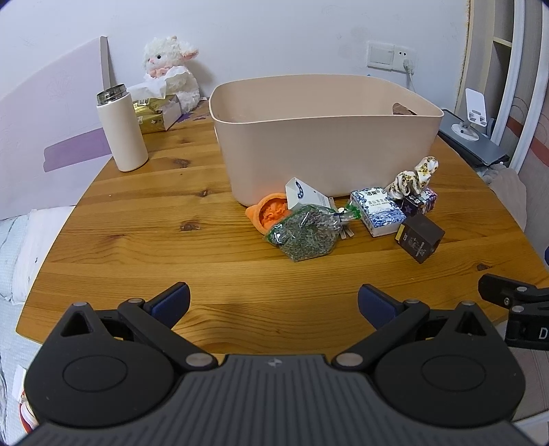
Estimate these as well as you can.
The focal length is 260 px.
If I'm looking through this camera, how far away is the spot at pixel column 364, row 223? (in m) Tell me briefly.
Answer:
It's about 0.289 m away.
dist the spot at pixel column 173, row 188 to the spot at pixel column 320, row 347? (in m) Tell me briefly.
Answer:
approx 0.295 m
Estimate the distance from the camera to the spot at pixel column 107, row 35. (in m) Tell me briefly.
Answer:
Roughly 0.486 m.
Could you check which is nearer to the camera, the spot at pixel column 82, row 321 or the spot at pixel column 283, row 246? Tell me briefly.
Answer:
Looks like the spot at pixel column 82, row 321.
